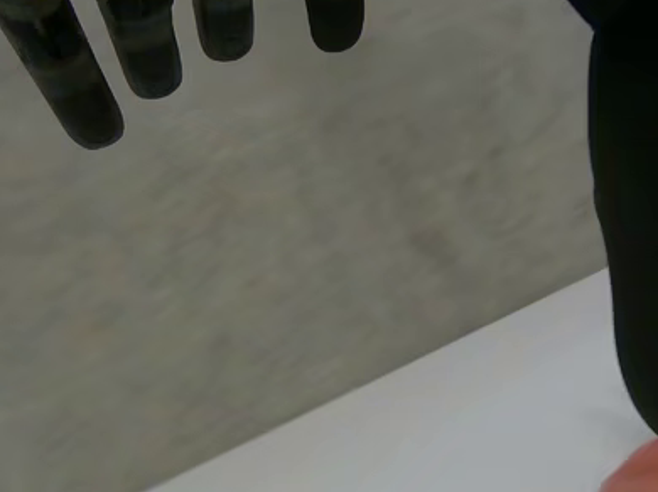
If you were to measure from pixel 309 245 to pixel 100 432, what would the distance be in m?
0.27

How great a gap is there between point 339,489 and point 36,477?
31.8 cm

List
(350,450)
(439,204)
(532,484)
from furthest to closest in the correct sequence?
(439,204)
(350,450)
(532,484)

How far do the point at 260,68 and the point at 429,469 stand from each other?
0.41 meters

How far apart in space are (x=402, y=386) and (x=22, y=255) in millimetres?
367

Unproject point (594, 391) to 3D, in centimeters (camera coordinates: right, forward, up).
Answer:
(18.4, 44.2, -10.1)

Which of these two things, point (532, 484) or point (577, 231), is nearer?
point (532, 484)

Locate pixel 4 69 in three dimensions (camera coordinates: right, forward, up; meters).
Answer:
(-0.285, 0.609, 0.154)

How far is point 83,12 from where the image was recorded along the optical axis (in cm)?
61.7

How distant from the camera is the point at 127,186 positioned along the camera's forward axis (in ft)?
2.06

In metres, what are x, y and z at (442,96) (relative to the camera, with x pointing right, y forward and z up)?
(0.118, 0.696, 0.153)

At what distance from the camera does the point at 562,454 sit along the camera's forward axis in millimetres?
380

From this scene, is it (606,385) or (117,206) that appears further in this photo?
(117,206)

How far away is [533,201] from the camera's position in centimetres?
71.6

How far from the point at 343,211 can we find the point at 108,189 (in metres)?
0.22

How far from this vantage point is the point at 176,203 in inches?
25.09

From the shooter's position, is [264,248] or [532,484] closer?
[532,484]

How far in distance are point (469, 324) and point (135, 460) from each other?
0.36 m

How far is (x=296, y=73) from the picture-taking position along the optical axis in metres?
0.66

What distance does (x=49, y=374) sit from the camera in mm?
610

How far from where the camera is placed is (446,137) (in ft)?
2.28

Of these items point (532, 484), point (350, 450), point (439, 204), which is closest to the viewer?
point (532, 484)

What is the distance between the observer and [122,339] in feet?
2.05
